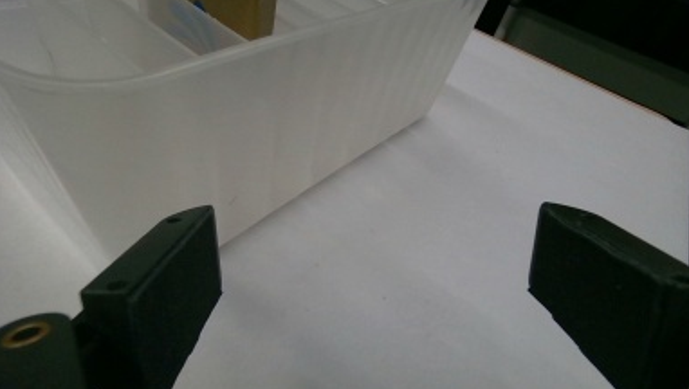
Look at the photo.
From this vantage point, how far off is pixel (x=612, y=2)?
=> Around 138.2 centimetres.
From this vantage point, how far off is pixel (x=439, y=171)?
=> Around 24.8 centimetres.
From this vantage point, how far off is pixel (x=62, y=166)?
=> Around 10.8 centimetres.
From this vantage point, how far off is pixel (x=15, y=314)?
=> Around 14.3 centimetres.
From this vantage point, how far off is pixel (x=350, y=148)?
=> Around 21.7 centimetres.
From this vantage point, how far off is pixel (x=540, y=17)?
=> Around 150.3 centimetres.
